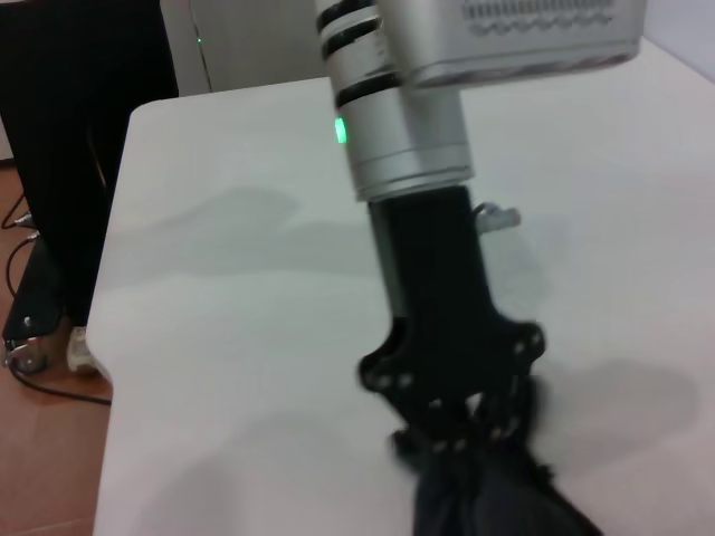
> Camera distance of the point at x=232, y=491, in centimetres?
35.3cm
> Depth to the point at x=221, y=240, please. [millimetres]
525mm
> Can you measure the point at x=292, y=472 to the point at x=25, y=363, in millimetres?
1302mm
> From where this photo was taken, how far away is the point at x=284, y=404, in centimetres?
39.6cm
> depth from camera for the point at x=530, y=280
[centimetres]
46.7cm
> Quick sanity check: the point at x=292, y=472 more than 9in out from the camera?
yes
